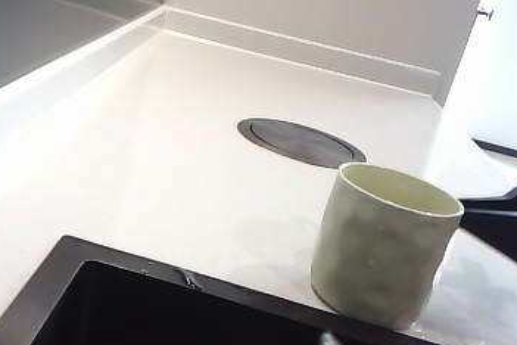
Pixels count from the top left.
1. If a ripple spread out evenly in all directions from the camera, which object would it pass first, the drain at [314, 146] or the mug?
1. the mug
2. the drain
1.
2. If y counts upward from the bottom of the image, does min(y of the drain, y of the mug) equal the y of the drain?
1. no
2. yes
1.
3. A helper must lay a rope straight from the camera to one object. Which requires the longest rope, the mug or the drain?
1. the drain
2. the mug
1.
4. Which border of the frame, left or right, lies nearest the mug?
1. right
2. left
1.
